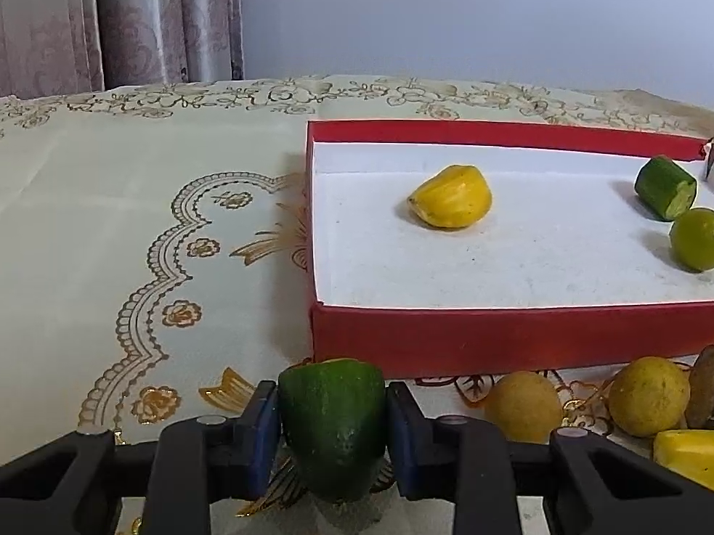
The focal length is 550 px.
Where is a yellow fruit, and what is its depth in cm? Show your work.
Pixel: (455, 199)
Endpoints: (435, 175), (468, 225)
Apparent span = sqrt((468 - 435)^2 + (225 - 175)^2) = 60 px
Physical span: about 3.1 cm
Distance from the camera = focal length * physical span / apparent span = 550 * 3.1 / 60 = 28.4 cm
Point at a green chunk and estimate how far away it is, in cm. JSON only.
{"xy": [330, 402], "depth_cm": 13.2}
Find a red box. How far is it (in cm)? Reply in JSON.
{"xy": [516, 294], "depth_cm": 23.5}
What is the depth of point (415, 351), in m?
0.18
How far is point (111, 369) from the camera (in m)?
0.20
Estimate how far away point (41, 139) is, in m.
0.40
